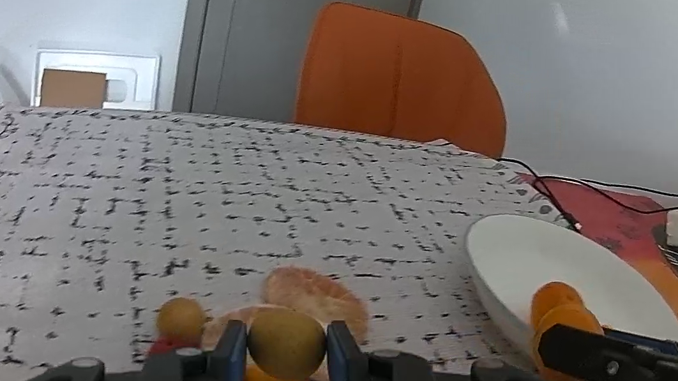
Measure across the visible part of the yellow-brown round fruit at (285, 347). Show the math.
Physical span ≈ 2.1 cm
Edges: (274, 377), (298, 312)
Span in pixels = √((298 − 274)² + (377 − 312)²) = 69 px
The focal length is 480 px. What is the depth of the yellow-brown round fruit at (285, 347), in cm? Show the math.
Distance = focal length × physical span / span in pixels = 480 × 2.1 / 69 = 14.6 cm
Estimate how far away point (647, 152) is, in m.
0.812
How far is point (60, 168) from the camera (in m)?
0.370
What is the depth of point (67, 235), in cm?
28.9
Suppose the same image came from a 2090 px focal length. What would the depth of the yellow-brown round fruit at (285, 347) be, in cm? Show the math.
Distance = focal length × physical span / span in pixels = 2090 × 2.1 / 69 = 63.6 cm
